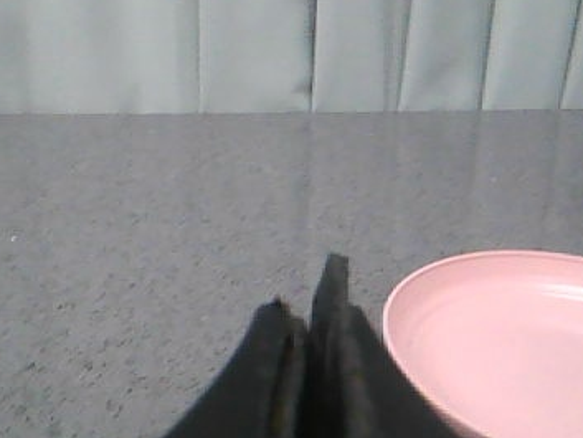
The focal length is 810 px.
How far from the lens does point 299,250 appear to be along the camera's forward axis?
21.64 inches

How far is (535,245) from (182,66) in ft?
1.349

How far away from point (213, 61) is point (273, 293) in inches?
15.08

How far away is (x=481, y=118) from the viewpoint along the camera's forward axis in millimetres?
851

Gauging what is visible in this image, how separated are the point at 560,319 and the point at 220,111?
1.549ft

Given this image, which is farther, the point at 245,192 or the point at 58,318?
the point at 245,192

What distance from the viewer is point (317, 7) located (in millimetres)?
802

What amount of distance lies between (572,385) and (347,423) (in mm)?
351

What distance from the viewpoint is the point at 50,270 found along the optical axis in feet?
1.690

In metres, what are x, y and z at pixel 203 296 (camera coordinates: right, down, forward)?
(-0.052, 0.046, 0.489)

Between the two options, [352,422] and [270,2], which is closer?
[352,422]

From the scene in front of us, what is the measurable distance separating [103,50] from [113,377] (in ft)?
1.516

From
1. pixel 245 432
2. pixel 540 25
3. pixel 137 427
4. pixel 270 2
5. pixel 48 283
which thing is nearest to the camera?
pixel 245 432

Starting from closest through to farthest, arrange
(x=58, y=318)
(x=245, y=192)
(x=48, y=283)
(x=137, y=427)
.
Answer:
(x=137, y=427)
(x=58, y=318)
(x=48, y=283)
(x=245, y=192)

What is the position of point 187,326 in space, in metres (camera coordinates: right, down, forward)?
(-0.058, 0.060, 0.460)

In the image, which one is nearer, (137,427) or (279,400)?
(279,400)

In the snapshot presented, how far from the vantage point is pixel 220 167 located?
68.6cm

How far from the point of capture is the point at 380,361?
10.2 cm

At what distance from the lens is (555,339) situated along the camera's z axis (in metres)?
0.445

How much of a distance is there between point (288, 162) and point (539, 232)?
0.737 feet

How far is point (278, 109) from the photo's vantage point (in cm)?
84.9

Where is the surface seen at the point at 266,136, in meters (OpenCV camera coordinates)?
(-0.024, -0.079, 0.768)

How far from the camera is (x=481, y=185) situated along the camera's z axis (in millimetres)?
668
